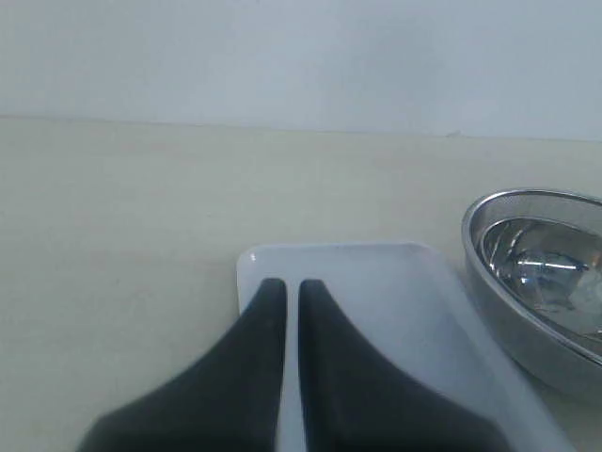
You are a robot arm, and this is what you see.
What depth does the camera see the spot at pixel 29,320 at?
Roughly 34.3 cm.
Please estimate how far the spot at pixel 375,195 lies from the spot at pixel 429,63.
It comes to 24.3 cm.
For this image, determine the depth of the spot at pixel 514,191.
42.5 cm.
Is the spot at pixel 414,395 set back farther from the camera than the spot at pixel 429,63?
No.
what depth is the spot at pixel 256,28 at
About 61.5 cm from the camera.
How far does the spot at pixel 41,254 lie from the point of view of this shot?
The camera is 40.7 cm from the spot at pixel 41,254.
Looking at this photo, what's the depth of the spot at pixel 375,195?
The depth is 55.2 cm.
